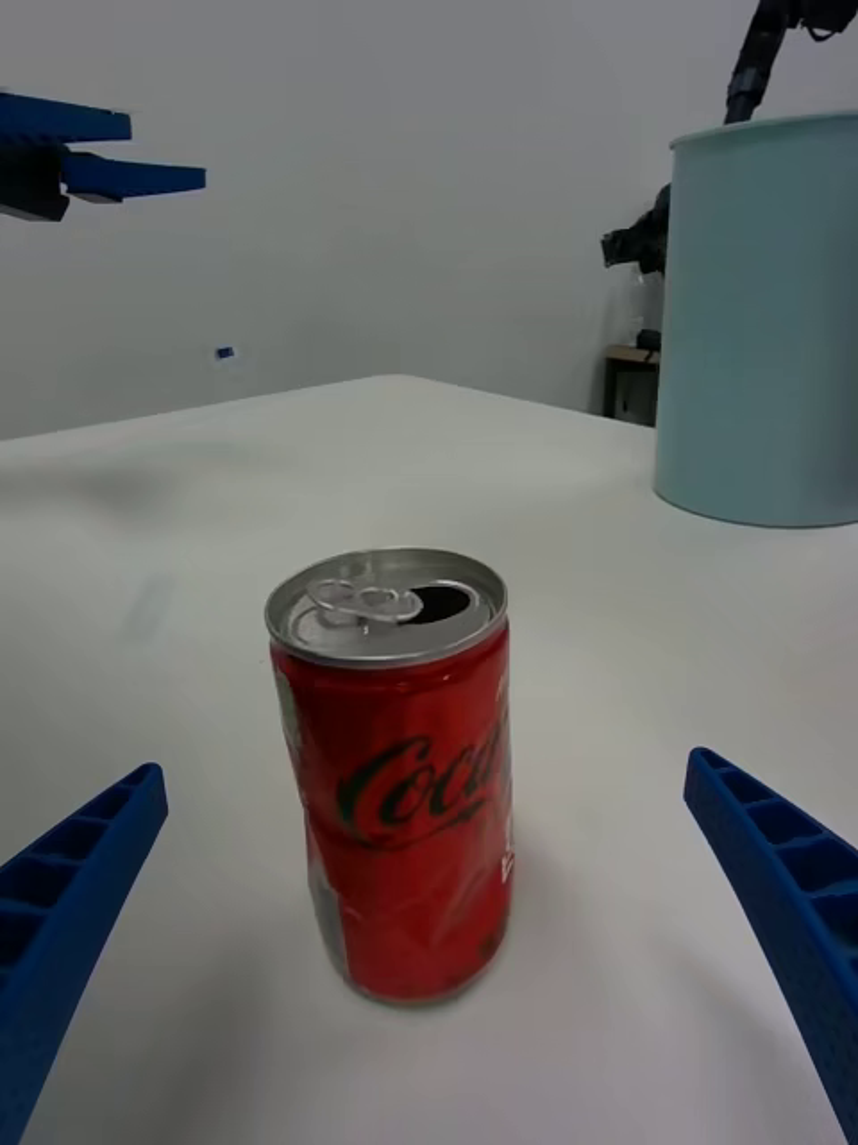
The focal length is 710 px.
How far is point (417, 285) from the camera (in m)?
1.550
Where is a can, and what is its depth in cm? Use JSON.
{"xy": [397, 771], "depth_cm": 13.9}
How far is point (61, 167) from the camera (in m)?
0.475
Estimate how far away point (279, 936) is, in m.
0.193
